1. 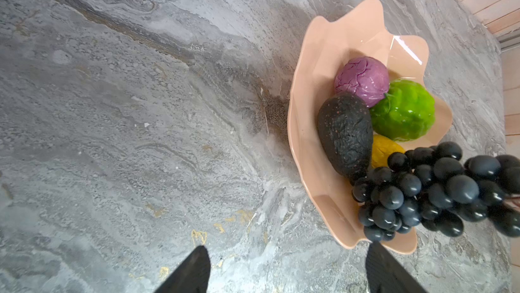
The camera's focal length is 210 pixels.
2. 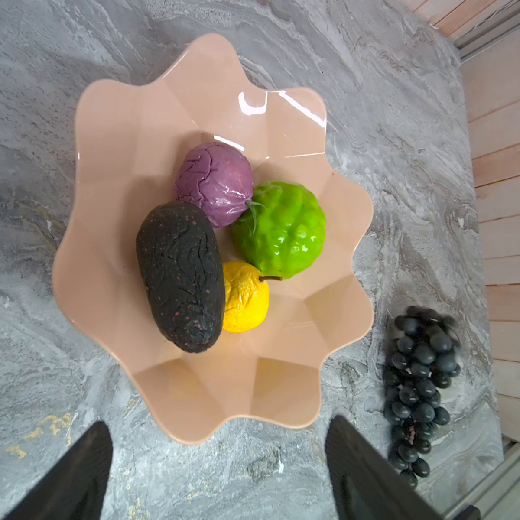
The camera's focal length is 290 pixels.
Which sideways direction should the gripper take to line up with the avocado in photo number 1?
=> right
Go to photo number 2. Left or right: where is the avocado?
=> left
